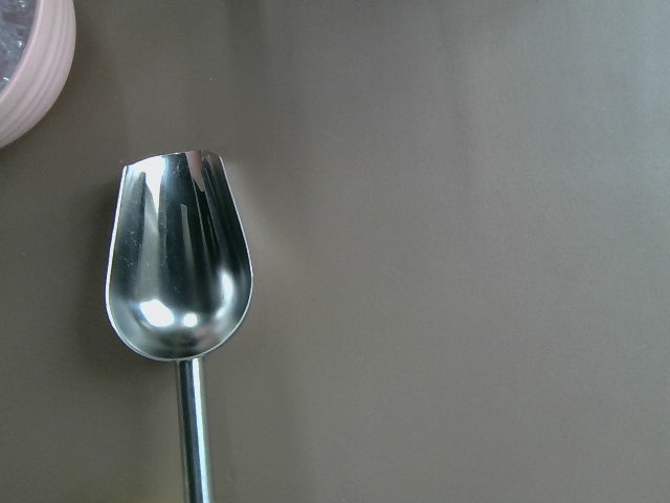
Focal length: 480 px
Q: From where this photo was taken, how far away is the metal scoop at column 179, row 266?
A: around 33.1 centimeters
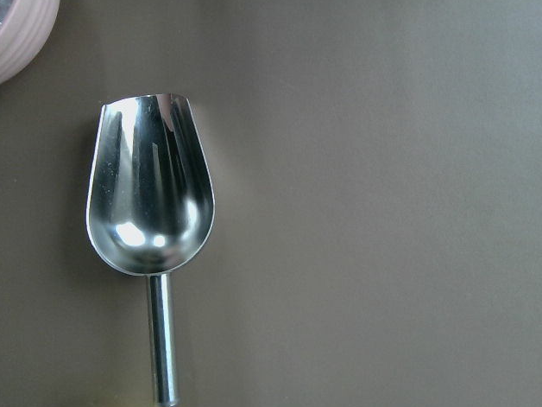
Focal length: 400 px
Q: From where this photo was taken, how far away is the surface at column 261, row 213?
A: around 33.2 centimeters
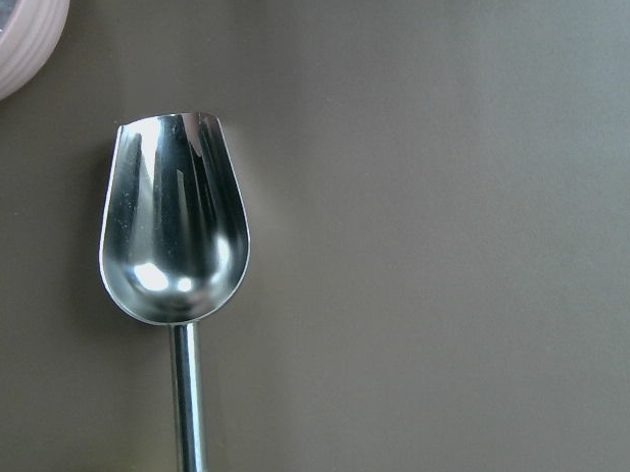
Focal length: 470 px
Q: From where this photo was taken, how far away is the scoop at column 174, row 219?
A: around 31.7 centimeters
